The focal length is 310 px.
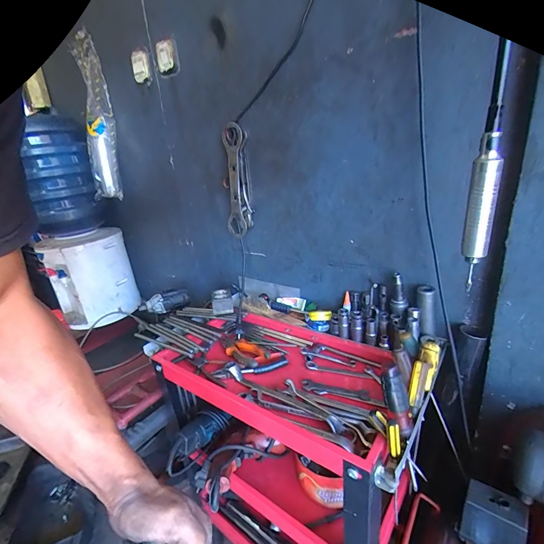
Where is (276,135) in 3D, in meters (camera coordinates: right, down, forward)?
(0.009, -0.298, 0.683)

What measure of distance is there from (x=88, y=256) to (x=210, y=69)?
2.350 ft

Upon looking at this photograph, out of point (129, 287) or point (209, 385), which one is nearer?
point (209, 385)

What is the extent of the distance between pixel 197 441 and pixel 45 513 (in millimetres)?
633

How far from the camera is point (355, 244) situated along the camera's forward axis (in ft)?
2.21

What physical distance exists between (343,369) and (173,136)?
30.17 inches

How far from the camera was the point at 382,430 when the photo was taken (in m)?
0.43

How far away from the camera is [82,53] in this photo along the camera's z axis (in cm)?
97.4

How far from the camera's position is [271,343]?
2.379ft

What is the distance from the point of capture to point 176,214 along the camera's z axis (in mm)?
1006

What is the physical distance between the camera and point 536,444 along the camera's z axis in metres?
0.40

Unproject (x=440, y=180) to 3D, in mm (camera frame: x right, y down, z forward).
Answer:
(308, -167, 569)

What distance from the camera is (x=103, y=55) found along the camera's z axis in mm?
951

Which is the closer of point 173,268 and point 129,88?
point 129,88

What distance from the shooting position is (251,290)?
92.4 centimetres

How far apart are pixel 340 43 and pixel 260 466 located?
2.936 feet

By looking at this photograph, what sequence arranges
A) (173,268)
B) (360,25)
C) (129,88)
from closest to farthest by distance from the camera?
(360,25) → (129,88) → (173,268)

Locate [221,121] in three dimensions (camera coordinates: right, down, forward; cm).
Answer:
(-12.4, -36.6, 75.7)

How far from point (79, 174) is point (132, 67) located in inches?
15.45

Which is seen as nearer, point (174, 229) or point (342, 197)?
point (342, 197)

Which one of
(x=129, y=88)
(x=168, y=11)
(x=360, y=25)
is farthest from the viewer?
(x=129, y=88)

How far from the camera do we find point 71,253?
41.03 inches

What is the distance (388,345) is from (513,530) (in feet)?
0.97
